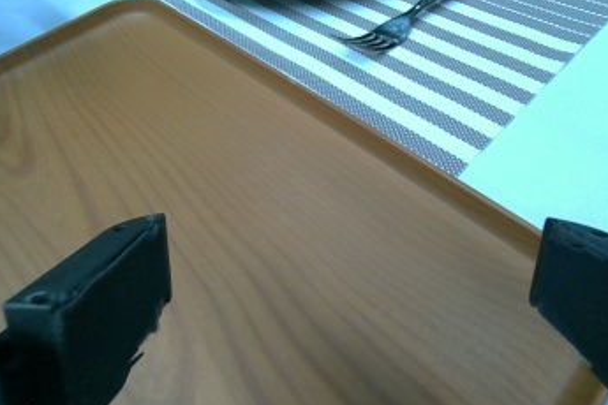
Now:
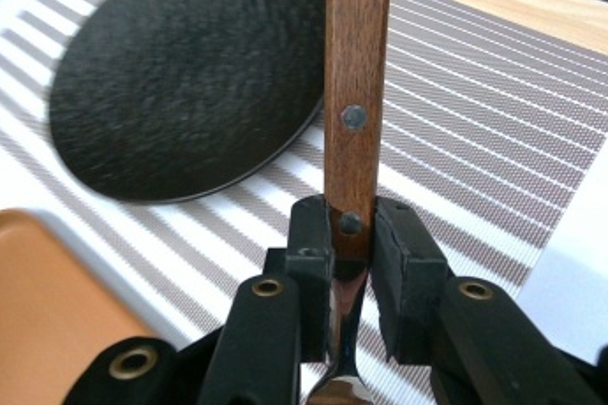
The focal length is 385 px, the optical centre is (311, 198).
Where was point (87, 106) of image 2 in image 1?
out of view
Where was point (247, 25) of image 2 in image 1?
out of view
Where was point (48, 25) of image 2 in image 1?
out of view
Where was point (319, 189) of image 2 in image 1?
[400, 8]
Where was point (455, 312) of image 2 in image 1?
on the gripper
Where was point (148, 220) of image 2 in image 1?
[252, 19]
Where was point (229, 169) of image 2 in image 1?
out of view
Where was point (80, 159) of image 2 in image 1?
out of view
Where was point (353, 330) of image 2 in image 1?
on the gripper
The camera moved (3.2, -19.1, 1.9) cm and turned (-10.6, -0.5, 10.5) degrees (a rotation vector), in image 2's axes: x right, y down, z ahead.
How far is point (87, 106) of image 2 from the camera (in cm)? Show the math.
In image 1: out of view, so can't triangulate
Depth by eye ≈ 26.9 cm
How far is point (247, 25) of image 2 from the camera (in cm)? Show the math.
In image 1: out of view, so can't triangulate
Depth by eye ≈ 27.5 cm
